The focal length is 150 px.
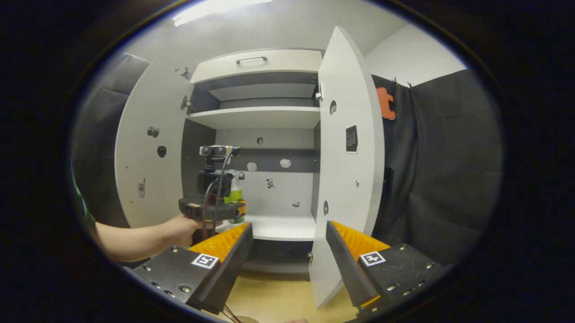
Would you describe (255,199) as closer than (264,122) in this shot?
No

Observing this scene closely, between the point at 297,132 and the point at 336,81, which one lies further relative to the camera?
the point at 297,132

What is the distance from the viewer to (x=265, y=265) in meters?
0.470

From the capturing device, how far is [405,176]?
28.91 inches

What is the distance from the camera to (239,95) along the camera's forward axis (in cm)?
58.8

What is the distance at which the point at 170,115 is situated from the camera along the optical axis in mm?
311

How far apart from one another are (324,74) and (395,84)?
0.959 meters

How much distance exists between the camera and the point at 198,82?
379 millimetres

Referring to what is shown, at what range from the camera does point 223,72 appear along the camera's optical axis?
37.8 centimetres

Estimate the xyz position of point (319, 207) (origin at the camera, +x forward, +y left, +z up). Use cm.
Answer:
(38.4, -8.8, -13.5)

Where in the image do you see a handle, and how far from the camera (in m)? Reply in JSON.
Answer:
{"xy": [252, 58], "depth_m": 0.377}

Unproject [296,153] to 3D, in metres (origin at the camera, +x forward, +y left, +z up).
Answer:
(0.662, -0.040, 0.060)

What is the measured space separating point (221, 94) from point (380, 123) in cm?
67.5

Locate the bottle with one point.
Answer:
(234, 196)

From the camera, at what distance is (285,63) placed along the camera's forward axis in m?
0.377

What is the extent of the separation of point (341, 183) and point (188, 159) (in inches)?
20.46

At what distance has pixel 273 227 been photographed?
1.635 ft

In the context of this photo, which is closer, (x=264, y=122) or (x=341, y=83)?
(x=341, y=83)

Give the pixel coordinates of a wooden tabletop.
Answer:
(273, 300)

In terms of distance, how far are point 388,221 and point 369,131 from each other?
1015 millimetres
